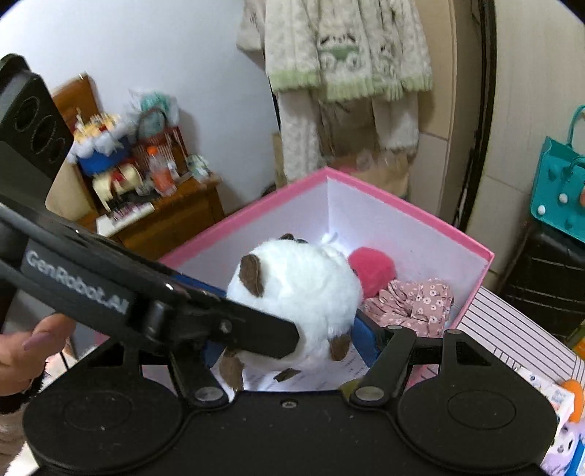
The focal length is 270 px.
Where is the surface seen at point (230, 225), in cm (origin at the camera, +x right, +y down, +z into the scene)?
(-5.4, -2.7, 25.1)

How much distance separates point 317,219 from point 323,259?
8.41 inches

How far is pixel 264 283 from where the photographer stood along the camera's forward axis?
0.118 m

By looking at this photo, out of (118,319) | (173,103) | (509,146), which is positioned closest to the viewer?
(118,319)

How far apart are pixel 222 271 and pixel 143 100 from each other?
3.060 feet

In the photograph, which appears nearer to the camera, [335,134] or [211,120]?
[211,120]

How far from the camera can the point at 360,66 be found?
1.989ft

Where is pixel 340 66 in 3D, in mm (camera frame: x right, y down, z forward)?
(142, -505, 598)

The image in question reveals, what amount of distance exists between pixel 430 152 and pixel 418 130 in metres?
0.103

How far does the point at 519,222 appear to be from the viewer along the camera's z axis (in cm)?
69.1

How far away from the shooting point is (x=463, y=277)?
0.212 meters

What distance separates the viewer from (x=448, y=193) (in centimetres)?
103.6

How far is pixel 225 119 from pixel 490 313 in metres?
1.256

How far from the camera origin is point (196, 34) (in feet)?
2.726

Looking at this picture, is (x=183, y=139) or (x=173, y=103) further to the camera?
(x=183, y=139)

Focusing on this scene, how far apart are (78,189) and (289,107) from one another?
31.68 inches

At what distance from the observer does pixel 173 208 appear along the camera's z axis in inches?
33.50

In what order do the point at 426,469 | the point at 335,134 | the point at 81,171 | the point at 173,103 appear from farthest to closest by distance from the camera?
1. the point at 335,134
2. the point at 173,103
3. the point at 81,171
4. the point at 426,469

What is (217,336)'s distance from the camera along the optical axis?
9.1cm

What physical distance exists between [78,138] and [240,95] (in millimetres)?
756

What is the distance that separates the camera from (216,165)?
4.094ft

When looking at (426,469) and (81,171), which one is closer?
(426,469)

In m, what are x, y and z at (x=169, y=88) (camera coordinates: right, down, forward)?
(-0.502, -0.702, 0.921)
